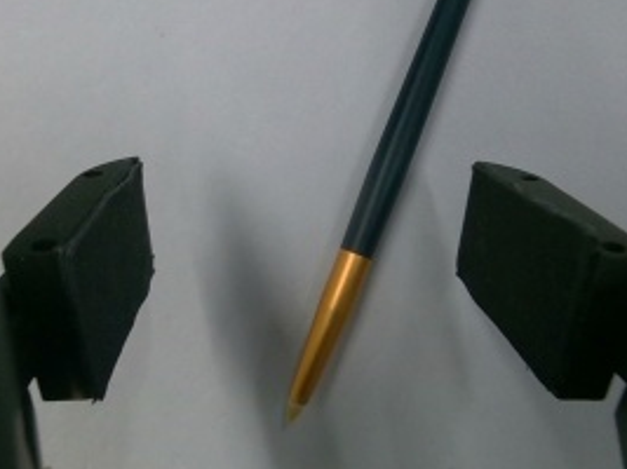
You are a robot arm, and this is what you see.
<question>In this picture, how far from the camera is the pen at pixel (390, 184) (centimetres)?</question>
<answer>11.7 cm</answer>
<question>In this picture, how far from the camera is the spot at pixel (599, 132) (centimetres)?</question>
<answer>11.6 cm</answer>
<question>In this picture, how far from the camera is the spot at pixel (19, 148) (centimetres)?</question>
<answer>12.9 cm</answer>
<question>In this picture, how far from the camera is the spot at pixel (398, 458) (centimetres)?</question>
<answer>11.6 cm</answer>
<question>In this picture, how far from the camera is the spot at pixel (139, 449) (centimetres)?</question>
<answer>12.1 cm</answer>
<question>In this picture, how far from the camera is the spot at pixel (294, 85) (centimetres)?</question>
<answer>12.3 cm</answer>
